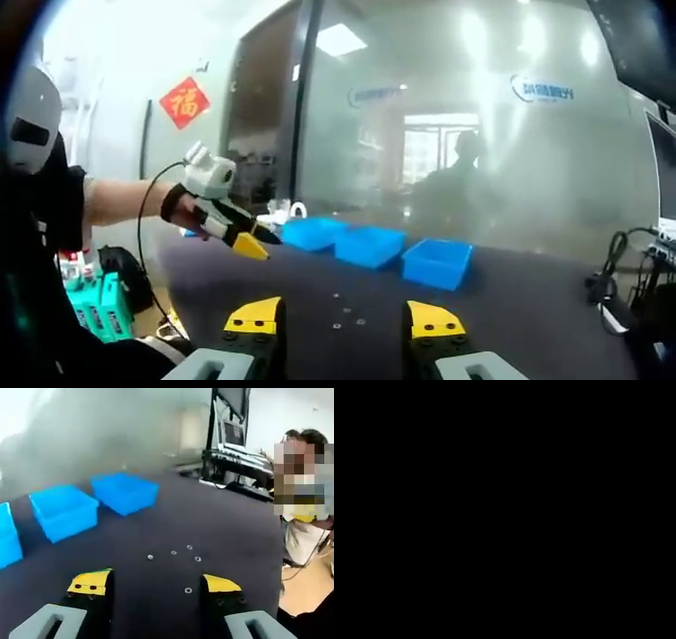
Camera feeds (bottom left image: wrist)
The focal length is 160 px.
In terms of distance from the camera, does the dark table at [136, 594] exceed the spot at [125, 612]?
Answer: Yep.
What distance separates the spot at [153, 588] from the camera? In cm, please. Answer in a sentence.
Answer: Along the camera's viewing axis, the spot at [153, 588] is 19.5 cm out.
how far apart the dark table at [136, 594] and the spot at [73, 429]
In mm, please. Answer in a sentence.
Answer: The spot at [73, 429] lies at a distance from the dark table at [136, 594] of about 584 mm.
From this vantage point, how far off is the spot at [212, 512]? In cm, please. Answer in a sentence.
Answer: In camera coordinates, the spot at [212, 512] has a depth of 42.4 cm.
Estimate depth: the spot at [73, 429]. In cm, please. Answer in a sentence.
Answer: The depth of the spot at [73, 429] is 45.8 cm.
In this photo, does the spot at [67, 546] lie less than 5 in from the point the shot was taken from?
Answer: Nope.
